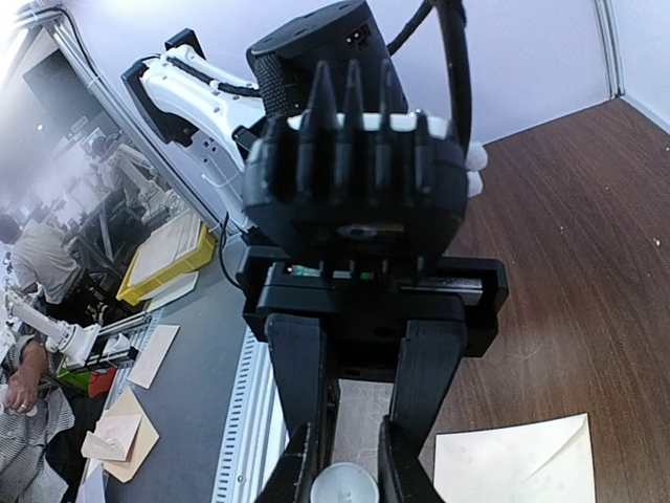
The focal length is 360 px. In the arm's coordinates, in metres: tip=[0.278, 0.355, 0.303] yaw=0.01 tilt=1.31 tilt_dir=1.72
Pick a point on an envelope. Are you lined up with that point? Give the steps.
Envelope: pixel (538, 461)
Going straight down, the gripper lands: below the image
Offset right in the image ≈ 0.065 m
Offset up in the image ≈ 0.032 m
Image right, in the arm's axes = (cos(yaw), sin(yaw)) = (cos(0.01), sin(0.01)) = (1.000, 0.010)
Image up, in the arm's axes = (-sin(yaw), cos(yaw)) = (-0.010, 1.000)
Move = offset right × image right + offset up × image up = 0.065 × (1.000, 0.010) + 0.032 × (-0.010, 1.000) = (0.065, 0.033) m
Goal = tip + move = (0.278, 0.355) + (0.065, 0.033) = (0.343, 0.388) m
Distance to move = √(0.065² + 0.033²) = 0.073 m
Lined up (within 0.02 m)? 0.073 ≥ 0.02, so no
